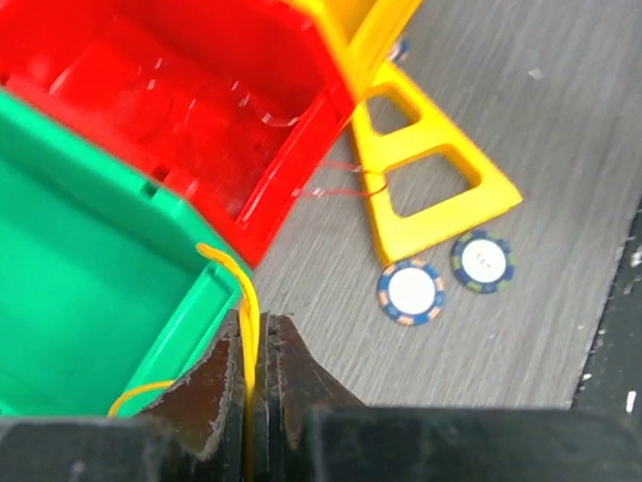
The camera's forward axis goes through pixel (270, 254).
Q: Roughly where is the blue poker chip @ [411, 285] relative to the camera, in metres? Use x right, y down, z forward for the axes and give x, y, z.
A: (0.085, 0.018, 0.331)
